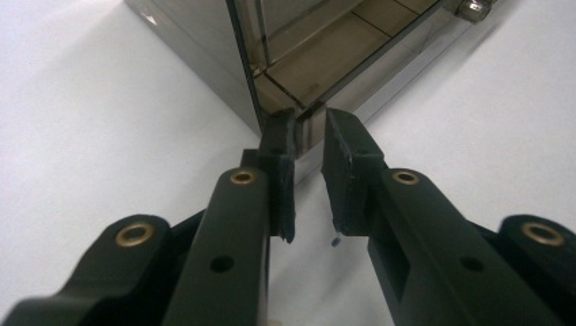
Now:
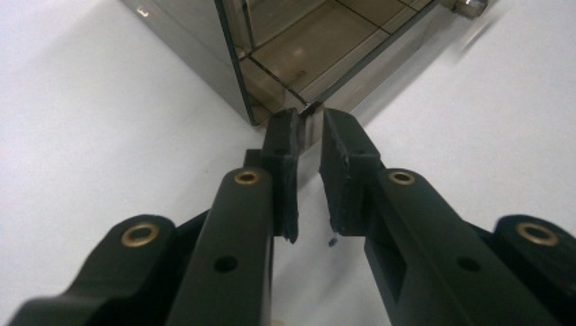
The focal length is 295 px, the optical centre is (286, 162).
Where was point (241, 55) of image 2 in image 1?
[256, 72]
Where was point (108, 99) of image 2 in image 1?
[118, 111]
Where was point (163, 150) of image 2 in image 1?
[173, 164]
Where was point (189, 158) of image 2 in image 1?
[199, 173]
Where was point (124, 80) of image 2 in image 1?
[134, 91]
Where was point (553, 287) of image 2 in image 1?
on the gripper
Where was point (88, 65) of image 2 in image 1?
[99, 76]
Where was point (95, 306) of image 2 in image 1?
on the gripper
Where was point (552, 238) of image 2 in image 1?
on the gripper
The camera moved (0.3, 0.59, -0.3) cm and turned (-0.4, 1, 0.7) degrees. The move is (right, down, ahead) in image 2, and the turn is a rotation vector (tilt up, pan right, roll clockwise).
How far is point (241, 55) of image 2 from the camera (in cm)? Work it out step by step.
In image 1: (256, 72)
Lens distortion: small
Without the rotation = (256, 72) rotated by (0.4, -1, -0.7) degrees = (250, 70)
Shift in y = 70 - 55 = 15 px
Pixels from centre = 70 - 162 = -92 px
Depth = (focal length * move down - pixels from centre * move ahead) / shift = (295 * 0.59 - (-92) * (-0.3)) / 15 = (174.05 - 27.6) / 15 = 146.45 / 15 = 9.8 cm
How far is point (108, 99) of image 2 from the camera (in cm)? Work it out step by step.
In image 1: (118, 111)
Lens distortion: small
Without the rotation = (118, 111) rotated by (0.4, -1, -0.7) degrees = (110, 110)
Shift in y = 110 - 99 = 11 px
Pixels from centre = 110 - 162 = -52 px
Depth = (focal length * move down - pixels from centre * move ahead) / shift = (295 * 0.59 - (-52) * (-0.3)) / 11 = (174.05 - 15.6) / 11 = 158.45 / 11 = 14.4 cm
